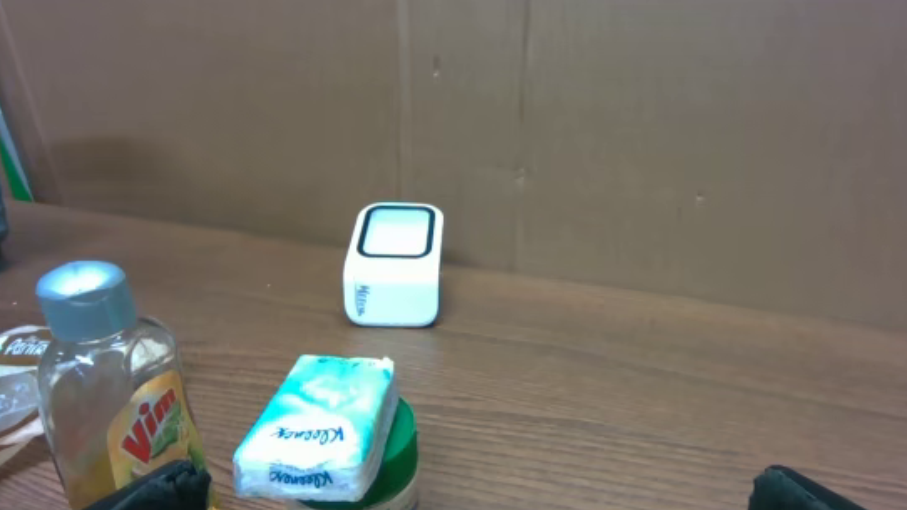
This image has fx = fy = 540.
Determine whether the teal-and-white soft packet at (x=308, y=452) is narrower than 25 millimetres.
nope
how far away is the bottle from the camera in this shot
238 millimetres
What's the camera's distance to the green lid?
251 millimetres
